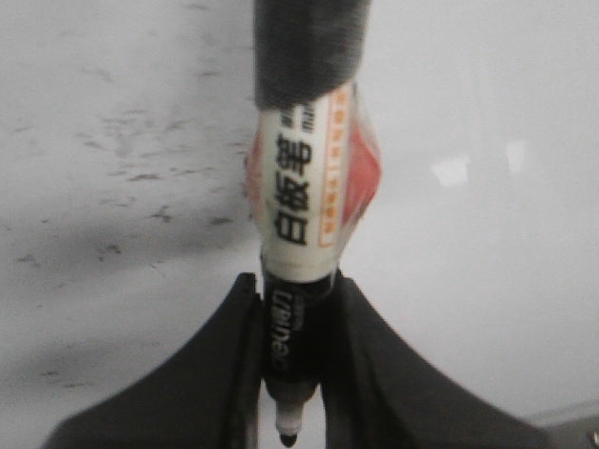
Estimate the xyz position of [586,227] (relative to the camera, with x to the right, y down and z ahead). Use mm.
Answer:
(119, 1, 196)

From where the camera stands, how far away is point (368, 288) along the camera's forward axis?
20.0 cm

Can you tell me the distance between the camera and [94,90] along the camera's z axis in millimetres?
128

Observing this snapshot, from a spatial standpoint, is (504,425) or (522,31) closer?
(504,425)

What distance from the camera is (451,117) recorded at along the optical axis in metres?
0.151

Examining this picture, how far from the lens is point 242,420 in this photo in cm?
7.7

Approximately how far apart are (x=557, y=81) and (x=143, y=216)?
142 millimetres

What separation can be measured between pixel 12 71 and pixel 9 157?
2.8cm

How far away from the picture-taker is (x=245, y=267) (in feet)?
0.597

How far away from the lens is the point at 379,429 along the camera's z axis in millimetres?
69

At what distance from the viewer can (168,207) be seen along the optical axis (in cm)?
15.8

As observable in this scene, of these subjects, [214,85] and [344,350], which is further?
[214,85]

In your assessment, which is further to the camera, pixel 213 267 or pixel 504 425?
pixel 213 267

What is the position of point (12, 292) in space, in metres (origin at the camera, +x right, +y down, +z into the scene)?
(-0.105, 0.025, 0.173)

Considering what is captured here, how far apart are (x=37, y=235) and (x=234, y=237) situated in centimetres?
6.5

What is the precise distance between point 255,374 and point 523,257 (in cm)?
14.8

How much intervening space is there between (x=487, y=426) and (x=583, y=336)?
228 mm

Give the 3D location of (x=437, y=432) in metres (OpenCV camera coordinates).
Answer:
(0.017, 0.026, 0.061)

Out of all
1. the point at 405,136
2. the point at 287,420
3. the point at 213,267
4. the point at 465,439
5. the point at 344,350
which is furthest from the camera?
the point at 213,267

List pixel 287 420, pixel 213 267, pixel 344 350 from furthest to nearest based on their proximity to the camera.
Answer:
pixel 213 267, pixel 287 420, pixel 344 350

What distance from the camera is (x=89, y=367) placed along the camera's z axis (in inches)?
8.19

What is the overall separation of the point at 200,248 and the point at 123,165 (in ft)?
0.140

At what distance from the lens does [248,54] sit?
0.128 meters
